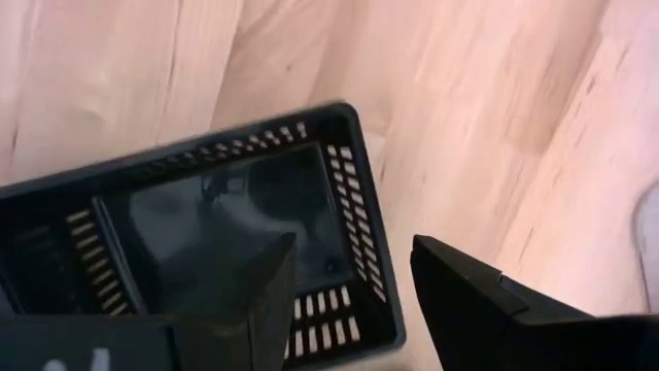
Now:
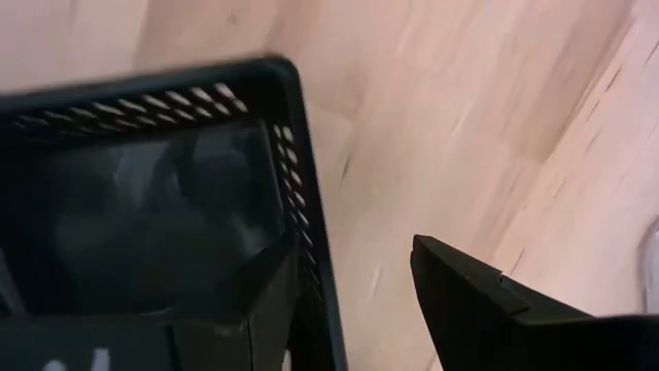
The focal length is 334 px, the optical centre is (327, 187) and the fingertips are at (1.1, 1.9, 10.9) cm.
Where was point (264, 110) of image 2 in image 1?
[322, 136]
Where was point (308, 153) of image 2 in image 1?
[366, 165]
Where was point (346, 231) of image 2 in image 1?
[386, 223]
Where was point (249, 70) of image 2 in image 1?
[324, 113]
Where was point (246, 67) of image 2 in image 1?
[323, 111]
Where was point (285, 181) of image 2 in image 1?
[339, 188]
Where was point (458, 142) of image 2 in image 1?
[470, 146]
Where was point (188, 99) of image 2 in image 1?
[274, 134]
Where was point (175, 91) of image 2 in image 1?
[270, 130]
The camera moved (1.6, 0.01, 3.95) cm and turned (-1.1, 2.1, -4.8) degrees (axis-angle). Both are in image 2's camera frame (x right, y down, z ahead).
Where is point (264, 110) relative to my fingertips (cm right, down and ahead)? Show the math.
In image 1: (322, 136)
Lens distortion: small
Without the rotation = (322, 136) rotated by (1.1, -2.1, 4.8) degrees = (314, 129)
Parallax in x = 314 - 264 = 50 px
Pixels from centre = 314 - 327 = -13 px
Depth = (focal length × move right - pixels from centre × move ahead) / parallax = (334 × 1.6 - (-13) × 3.95) / 50 = (534.4 - (-51.35)) / 50 = 585.75 / 50 = 11.7 cm
Right of the camera = (x - centre x) × depth / focal length = (264 - 327) × 11.7 / 334 = -2.2 cm
Down from the camera = (y - centre y) × depth / focal length = (110 - 187) × 11.7 / 334 = -2.7 cm
From the fingertips = (right, down, depth) - fingertips = (-2.2, -2.7, 11.7) - (1.1, 1.9, 10.9) = (-3.3, -4.6, 0.8) cm
Would closing now pinch that exact spot? no
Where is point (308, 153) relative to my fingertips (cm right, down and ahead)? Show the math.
In image 1: (366, 165)
Lens distortion: small
Without the rotation = (366, 165) rotated by (1.1, -2.1, 4.8) degrees = (356, 161)
Parallax in x = 356 - 308 = 48 px
Pixels from centre = 356 - 327 = 29 px
Depth = (focal length × move right - pixels from centre × move ahead) / parallax = (334 × 1.6 - 29 × 3.95) / 48 = (534.4 - 114.55) / 48 = 419.85 / 48 = 8.7 cm
Right of the camera = (x - centre x) × depth / focal length = (308 - 327) × 8.7 / 334 = -0.5 cm
Down from the camera = (y - centre y) × depth / focal length = (153 - 187) × 8.7 / 334 = -0.9 cm
From the fingertips = (right, down, depth) - fingertips = (-0.5, -0.9, 8.7) - (1.1, 1.9, 10.9) = (-1.6, -2.8, -2.2) cm
Would closing now pinch that exact spot? no
